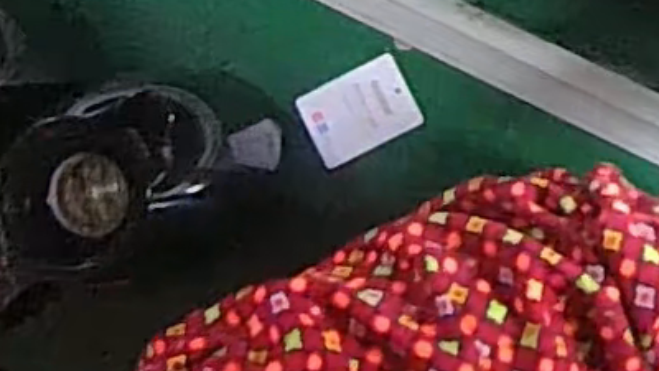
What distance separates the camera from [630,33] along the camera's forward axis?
1.933 feet

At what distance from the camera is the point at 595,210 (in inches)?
14.72

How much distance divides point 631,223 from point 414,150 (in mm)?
274

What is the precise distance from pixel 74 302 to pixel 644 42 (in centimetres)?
39.3

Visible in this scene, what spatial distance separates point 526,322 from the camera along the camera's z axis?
14.19 inches

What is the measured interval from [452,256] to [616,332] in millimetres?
65

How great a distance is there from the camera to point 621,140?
583 mm

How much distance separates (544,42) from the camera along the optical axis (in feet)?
1.982

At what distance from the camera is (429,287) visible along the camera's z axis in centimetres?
36.0

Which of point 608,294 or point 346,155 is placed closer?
point 608,294

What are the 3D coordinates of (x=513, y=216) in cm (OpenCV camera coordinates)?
(7.3, 1.2, 39.8)

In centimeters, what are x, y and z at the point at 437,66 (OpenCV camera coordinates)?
(6.7, -7.3, 61.1)

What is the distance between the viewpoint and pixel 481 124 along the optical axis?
24.01 inches

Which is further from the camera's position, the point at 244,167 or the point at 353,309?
the point at 244,167

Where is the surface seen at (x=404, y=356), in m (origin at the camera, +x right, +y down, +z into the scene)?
(0.026, 0.058, 0.345)

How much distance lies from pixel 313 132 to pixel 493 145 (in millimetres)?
112

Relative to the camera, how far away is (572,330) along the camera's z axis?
14.49 inches

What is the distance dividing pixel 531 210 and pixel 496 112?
0.744 feet

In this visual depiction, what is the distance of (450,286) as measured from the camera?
1.200ft

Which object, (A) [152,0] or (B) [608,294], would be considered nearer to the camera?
(B) [608,294]
